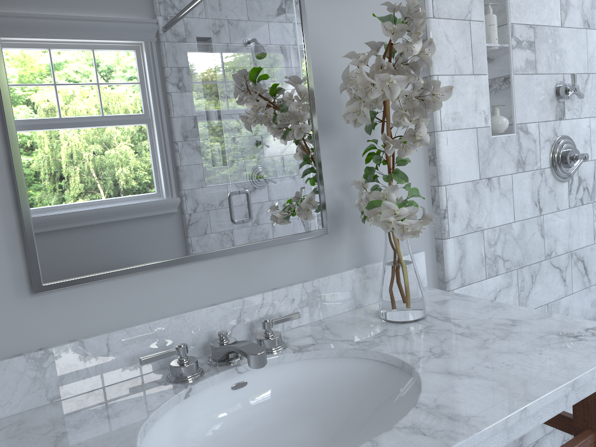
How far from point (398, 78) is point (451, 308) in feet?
2.04

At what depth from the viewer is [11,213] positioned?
984 millimetres

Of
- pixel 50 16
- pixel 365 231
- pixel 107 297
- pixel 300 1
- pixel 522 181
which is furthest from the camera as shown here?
pixel 522 181

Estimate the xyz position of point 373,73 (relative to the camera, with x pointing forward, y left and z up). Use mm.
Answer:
(1068, -156, 311)

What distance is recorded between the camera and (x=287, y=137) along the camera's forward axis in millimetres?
1268

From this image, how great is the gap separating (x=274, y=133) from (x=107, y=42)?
414 millimetres

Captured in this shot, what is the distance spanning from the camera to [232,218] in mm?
1199

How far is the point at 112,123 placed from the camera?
1.05m

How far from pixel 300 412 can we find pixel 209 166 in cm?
58

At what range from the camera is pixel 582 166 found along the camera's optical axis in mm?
4018

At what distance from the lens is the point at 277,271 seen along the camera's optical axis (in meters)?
1.30

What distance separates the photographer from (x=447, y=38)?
4670 mm

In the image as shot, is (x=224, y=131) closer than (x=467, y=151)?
Yes

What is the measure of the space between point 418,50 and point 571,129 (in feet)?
12.2

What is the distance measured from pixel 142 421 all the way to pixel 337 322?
57 cm

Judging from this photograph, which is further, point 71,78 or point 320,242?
point 320,242

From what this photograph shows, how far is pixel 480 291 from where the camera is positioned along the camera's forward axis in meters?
3.98

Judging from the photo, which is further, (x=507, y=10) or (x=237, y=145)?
(x=507, y=10)

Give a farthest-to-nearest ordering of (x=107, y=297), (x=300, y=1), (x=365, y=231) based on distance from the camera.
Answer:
(x=365, y=231), (x=300, y=1), (x=107, y=297)

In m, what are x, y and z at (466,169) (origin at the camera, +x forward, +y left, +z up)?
(4.34, -1.42, 0.45)

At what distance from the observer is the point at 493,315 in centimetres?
125

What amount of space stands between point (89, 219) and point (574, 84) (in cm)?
419

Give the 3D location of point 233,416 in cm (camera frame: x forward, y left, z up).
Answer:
(109, 14, -41)
